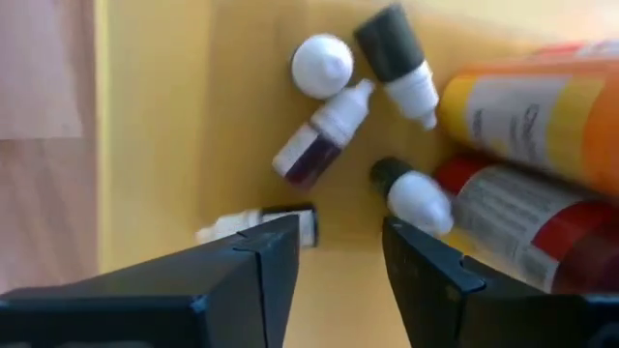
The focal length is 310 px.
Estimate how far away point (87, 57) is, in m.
0.114
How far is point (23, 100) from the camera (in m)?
0.114
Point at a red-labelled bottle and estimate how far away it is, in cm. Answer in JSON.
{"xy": [545, 225], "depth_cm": 8.8}
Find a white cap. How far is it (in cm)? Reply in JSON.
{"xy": [323, 54], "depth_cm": 10.6}
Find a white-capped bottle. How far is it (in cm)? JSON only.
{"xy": [418, 201], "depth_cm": 10.7}
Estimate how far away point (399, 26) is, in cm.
10.7
